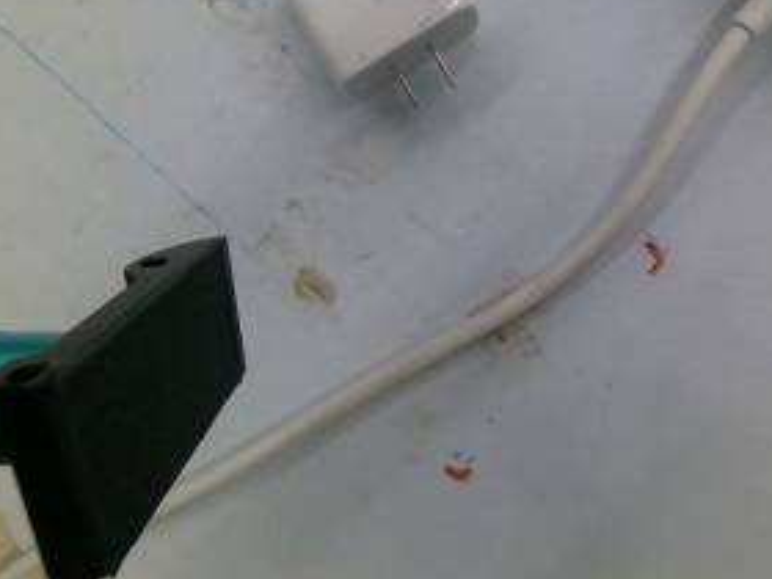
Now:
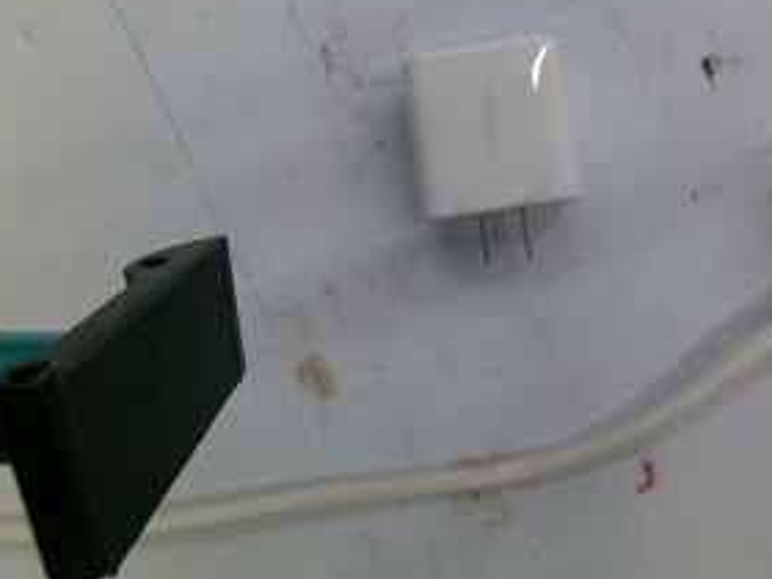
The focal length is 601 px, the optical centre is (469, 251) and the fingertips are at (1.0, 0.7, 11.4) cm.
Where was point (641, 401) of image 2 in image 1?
[620, 186]
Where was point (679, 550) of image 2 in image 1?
[711, 312]
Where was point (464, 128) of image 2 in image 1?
out of view
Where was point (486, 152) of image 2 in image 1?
out of view
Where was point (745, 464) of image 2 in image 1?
[744, 206]
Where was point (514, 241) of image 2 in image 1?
[442, 88]
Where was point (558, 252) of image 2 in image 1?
[485, 79]
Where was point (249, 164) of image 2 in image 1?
[176, 119]
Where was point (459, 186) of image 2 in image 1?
[354, 40]
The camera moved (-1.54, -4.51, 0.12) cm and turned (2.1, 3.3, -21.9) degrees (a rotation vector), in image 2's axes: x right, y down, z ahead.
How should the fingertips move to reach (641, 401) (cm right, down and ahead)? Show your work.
In image 1: (620, 186)
Lens distortion: small
Without the rotation = (620, 186) rotated by (-2.1, -3.3, 21.9) degrees = (593, 262)
Shift in y = 262 − 401 = -139 px
Pixels from centre = 262 − 251 = 11 px
Depth = (focal length × move down − pixels from centre × move ahead) / shift = (601 × (-4.51) − 11 × 0.12) / (-139) = (-2710.51 − 1.32) / (-139) = -2711.83 / (-139) = 19.5 cm
Right of the camera = (x − centre x) × depth / focal length = (641 − 469) × 19.5 / 601 = 5.6 cm
Down from the camera = (y − centre y) × depth / focal length = (401 − 251) × 19.5 / 601 = 4.9 cm
Offset = (right, down, depth) − fingertips = (5.6, 4.9, 19.5) − (1.0, 0.7, 11.4) = (4.6, 4.2, 8.1) cm
Would the fingertips close on that exact spot? no
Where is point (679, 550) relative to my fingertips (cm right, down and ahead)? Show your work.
In image 1: (711, 312)
Lens distortion: small
Without the rotation = (711, 312) rotated by (-2.1, -3.3, 21.9) degrees = (631, 411)
Shift in y = 411 − 550 = -139 px
Pixels from centre = 411 − 251 = 160 px
Depth = (focal length × move down − pixels from centre × move ahead) / shift = (601 × (-4.51) − 160 × 0.12) / (-139) = (-2710.51 − 19.2) / (-139) = -2729.71 / (-139) = 19.6 cm
Right of the camera = (x − centre x) × depth / focal length = (679 − 469) × 19.6 / 601 = 6.8 cm
Down from the camera = (y − centre y) × depth / focal length = (550 − 251) × 19.6 / 601 = 9.8 cm
Offset = (right, down, depth) − fingertips = (6.8, 9.8, 19.6) − (1.0, 0.7, 11.4) = (5.8, 9.1, 8.2) cm
Would the fingertips close on that exact spot? no
